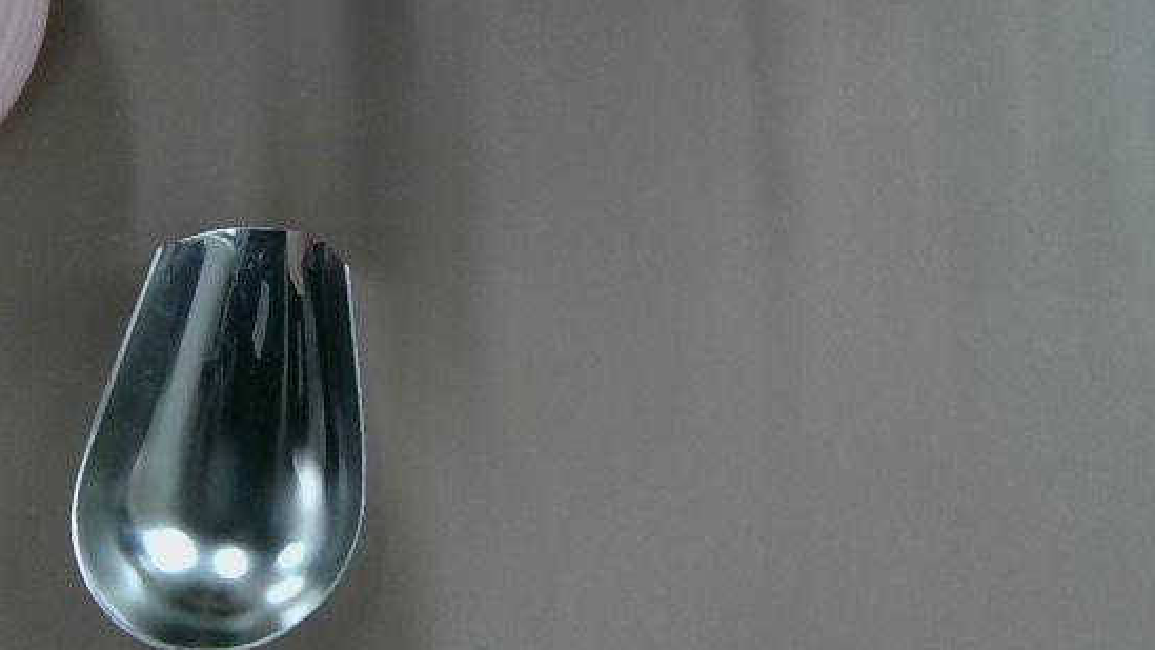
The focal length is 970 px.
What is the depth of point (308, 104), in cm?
36.1
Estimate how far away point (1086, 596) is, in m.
0.352
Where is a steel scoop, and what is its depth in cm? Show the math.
Position in the image: (221, 425)
Edge pixels: (72, 516), (362, 516)
Span in the image = 362 - 72 = 290 px
Actual span ~ 9.5 cm
Depth = focal length * actual span / span in the image = 970 * 9.5 / 290 = 31.8 cm
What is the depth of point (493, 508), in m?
0.356
